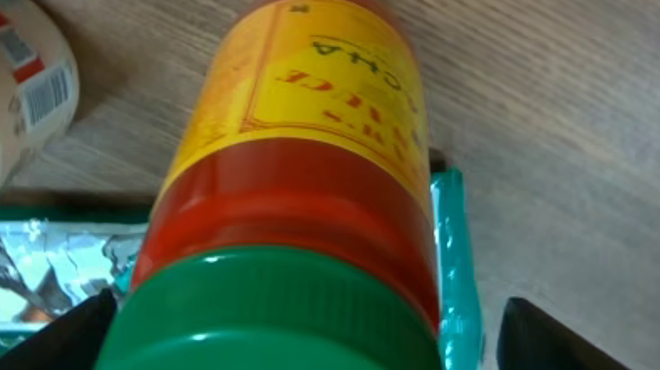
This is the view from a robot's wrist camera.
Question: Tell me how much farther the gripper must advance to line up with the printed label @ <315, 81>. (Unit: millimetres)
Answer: around 31 mm

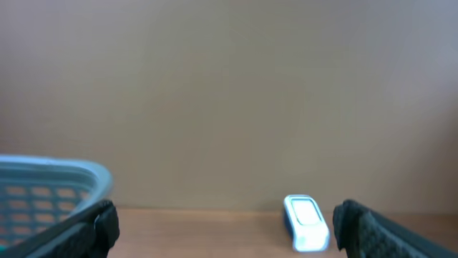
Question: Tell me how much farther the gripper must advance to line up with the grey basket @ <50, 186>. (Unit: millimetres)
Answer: around 195 mm

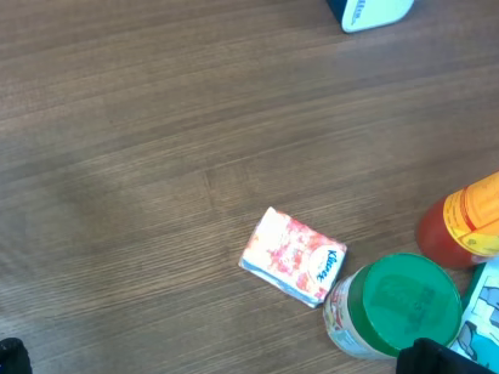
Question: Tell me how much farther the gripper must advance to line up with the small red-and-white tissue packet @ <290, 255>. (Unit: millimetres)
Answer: around 200 mm

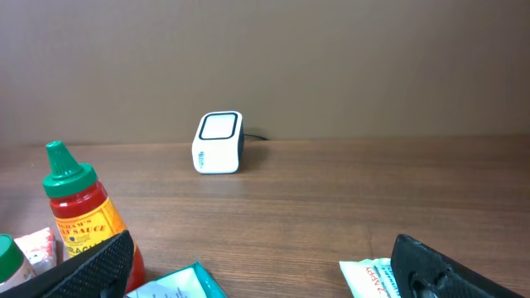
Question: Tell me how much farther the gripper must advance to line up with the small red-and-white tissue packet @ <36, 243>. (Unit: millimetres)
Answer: around 192 mm

